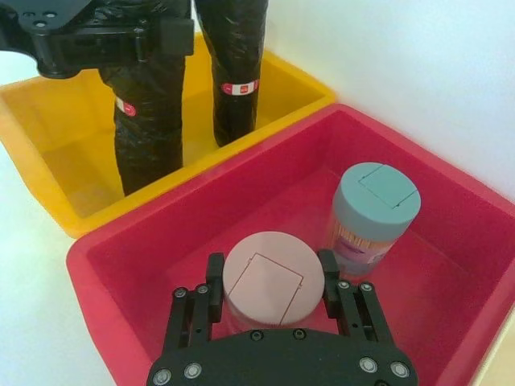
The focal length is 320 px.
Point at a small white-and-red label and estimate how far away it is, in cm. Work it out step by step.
Position in the image: (236, 90)
Opposite edges: (223, 90), (258, 86)
Span in the image = √((258 - 223)² + (90 - 86)²) = 35 px
Physical span ≈ 3.1 cm
Distance = focal length · physical span / span in the image = 320 · 3.1 / 35 = 28.3 cm
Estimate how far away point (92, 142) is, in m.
0.315
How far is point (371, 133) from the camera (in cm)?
25.7
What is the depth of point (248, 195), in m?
0.249
